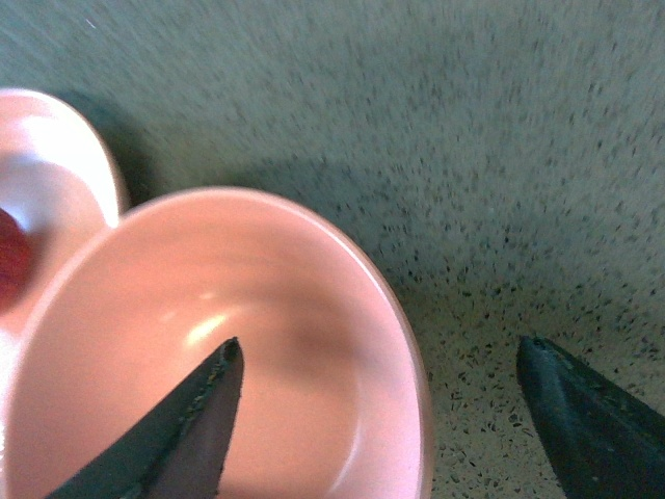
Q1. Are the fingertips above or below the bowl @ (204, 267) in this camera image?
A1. Below

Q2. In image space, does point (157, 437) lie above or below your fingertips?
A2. Below

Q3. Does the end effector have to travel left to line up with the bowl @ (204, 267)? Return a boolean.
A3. True

